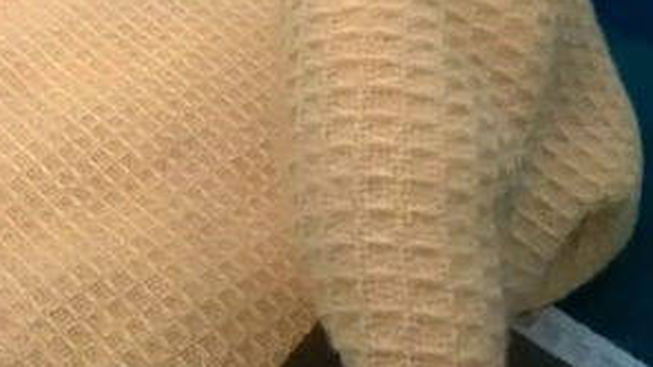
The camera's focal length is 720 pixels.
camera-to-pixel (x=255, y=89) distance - 5.3 inches.
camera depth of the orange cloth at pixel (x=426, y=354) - 2.8 inches.
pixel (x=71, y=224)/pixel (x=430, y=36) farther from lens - Pixel (x=71, y=224).
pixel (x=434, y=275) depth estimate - 2.9 inches.
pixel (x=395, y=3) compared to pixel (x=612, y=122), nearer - Pixel (x=395, y=3).
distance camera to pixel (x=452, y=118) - 3.1 inches.
